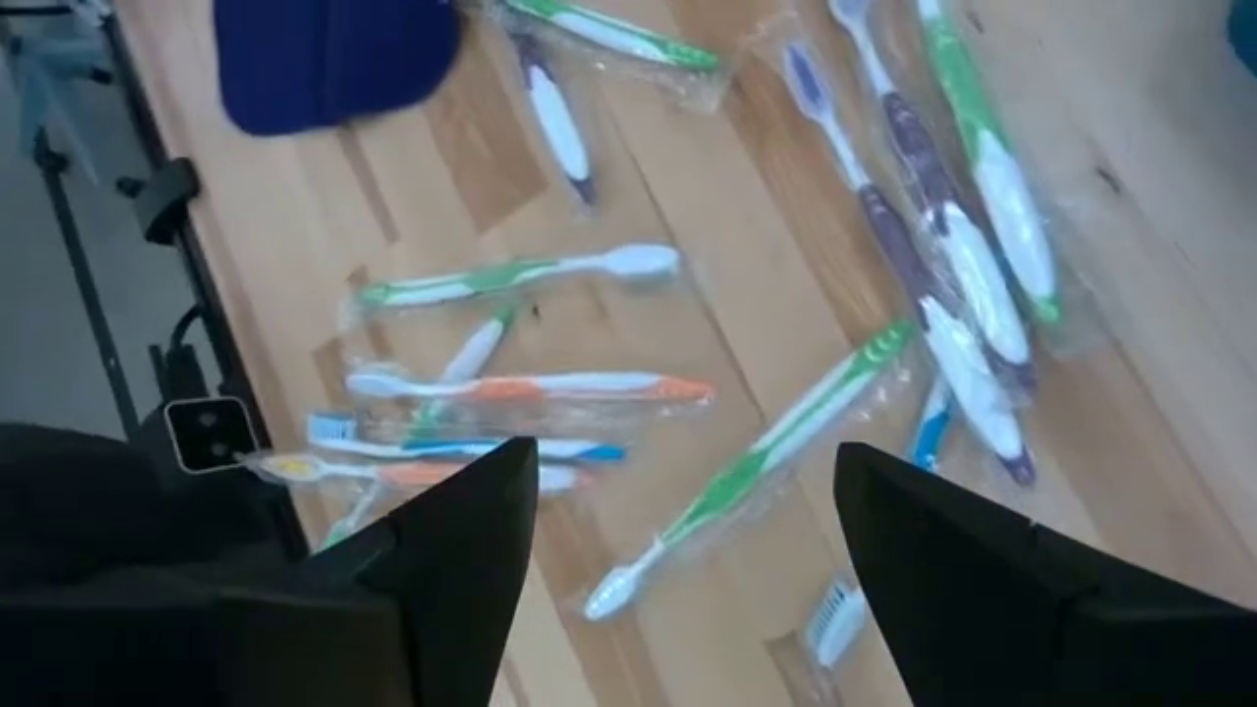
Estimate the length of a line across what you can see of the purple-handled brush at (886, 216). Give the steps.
Actual span ≈ 18.6 cm
Endpoints: (795, 43), (1029, 484)
Span in pixels = sqrt((1029 - 795)^2 + (484 - 43)^2) = 499 px
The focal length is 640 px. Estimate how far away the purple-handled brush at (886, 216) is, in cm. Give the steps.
Distance = focal length * actual span / span in pixels = 640 * 18.6 / 499 = 23.9 cm
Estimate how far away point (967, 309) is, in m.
0.220
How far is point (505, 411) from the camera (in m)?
0.301
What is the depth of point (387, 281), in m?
0.342
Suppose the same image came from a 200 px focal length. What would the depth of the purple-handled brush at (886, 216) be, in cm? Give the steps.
Distance = focal length * actual span / span in pixels = 200 * 18.6 / 499 = 7.5 cm
